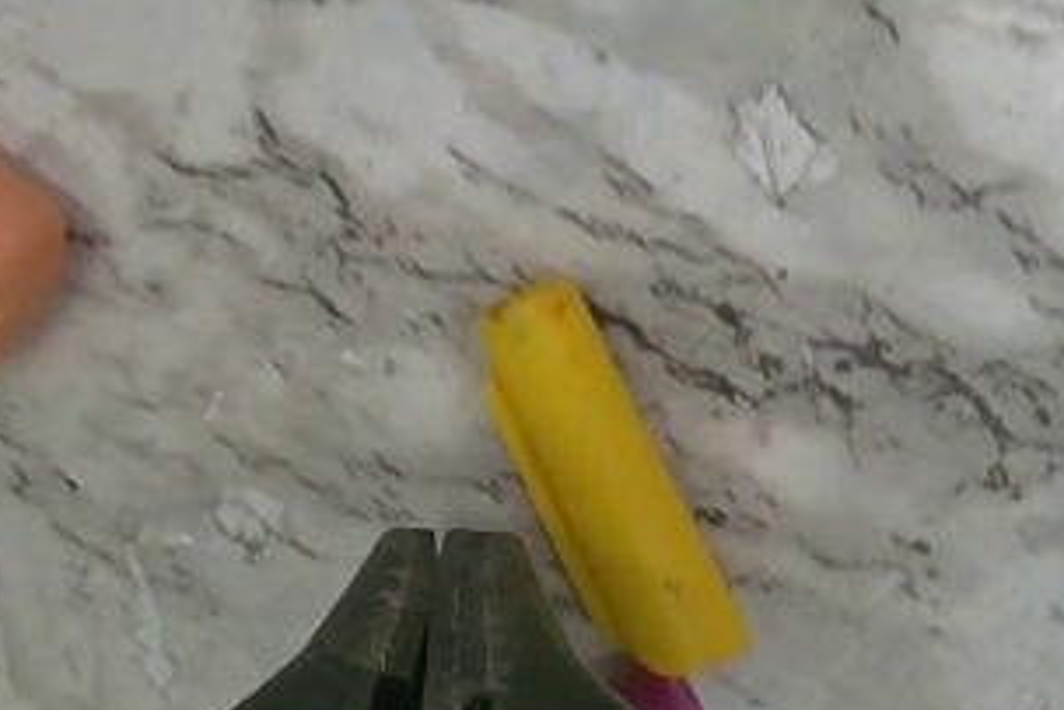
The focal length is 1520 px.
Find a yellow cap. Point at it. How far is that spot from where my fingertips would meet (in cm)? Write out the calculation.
Where the fingertips would meet: pixel (448, 562), depth: about 14.9 cm
Yellow cap: pixel (603, 494), depth: about 15.1 cm
Forward = object depth - fingertip depth = 15.1 - 14.9 = 0.2 cm
Right of the fingertips: about 1.5 cm
Down from the fingertips: about -0.6 cm
Distance = sqrt(forward^2 + right^2 + down^2) = sqrt(0.2^2 + 1.5^2 + (-0.6)^2) = 1.6 cm
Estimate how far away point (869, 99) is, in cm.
15.0
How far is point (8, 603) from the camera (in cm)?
17.0
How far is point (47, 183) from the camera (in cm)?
15.9
